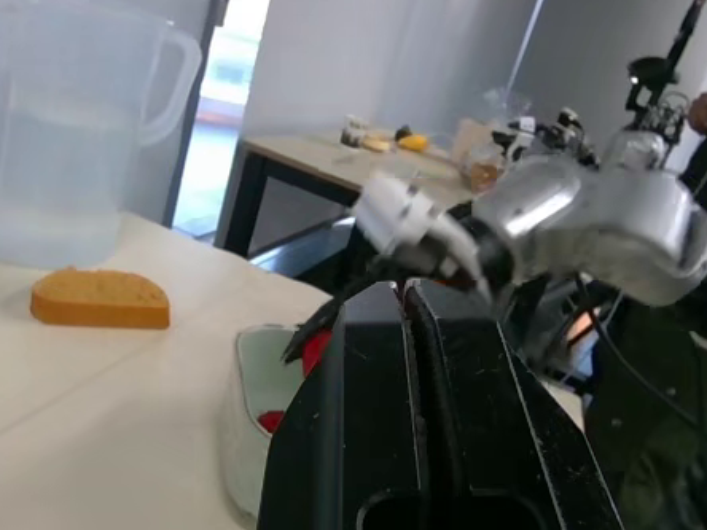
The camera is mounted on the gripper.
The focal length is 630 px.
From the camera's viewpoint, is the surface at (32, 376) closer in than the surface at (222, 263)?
Yep
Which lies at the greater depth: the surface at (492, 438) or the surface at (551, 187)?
The surface at (551, 187)
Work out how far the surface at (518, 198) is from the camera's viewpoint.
37.8 cm
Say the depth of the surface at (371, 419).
6.2 cm
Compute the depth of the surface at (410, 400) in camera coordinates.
6.5 cm
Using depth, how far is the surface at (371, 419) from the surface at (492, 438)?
1.2 cm
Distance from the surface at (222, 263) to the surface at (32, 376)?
31.4 cm
